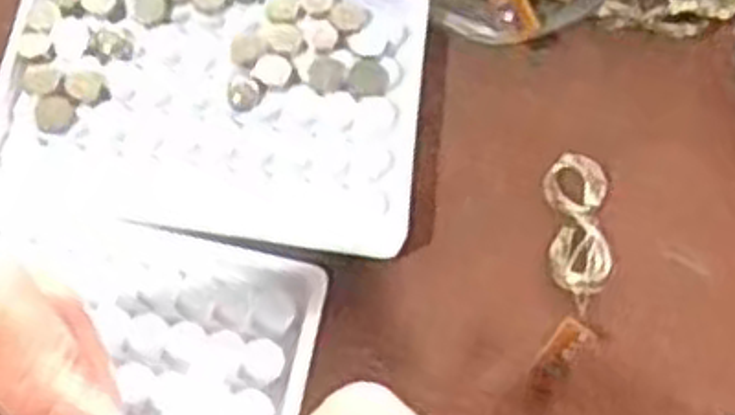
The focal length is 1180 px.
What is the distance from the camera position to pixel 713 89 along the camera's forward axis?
40.8cm

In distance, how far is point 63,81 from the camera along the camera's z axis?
35.8 centimetres

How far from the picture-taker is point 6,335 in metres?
0.196

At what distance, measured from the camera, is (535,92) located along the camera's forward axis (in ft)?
1.335

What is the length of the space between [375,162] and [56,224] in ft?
0.328

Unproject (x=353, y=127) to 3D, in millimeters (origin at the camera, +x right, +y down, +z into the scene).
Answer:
(-4, -25, 371)

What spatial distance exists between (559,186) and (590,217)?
1.5cm

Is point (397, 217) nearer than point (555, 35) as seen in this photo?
Yes

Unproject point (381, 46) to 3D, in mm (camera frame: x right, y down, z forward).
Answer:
(4, -52, 381)

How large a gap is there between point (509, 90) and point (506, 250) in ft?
0.207

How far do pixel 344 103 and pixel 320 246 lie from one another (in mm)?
49

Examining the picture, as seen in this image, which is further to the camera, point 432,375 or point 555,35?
point 555,35

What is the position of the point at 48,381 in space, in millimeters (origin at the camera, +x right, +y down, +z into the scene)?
(-54, 30, 199)

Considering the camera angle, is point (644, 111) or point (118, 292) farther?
point (644, 111)

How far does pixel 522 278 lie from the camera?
370 millimetres

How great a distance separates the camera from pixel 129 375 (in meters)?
0.337

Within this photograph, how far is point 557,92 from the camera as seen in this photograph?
407mm

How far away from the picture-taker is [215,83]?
0.375 metres

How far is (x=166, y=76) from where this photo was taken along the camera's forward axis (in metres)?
0.373

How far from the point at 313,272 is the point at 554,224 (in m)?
0.081

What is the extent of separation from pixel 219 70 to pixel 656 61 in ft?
0.500
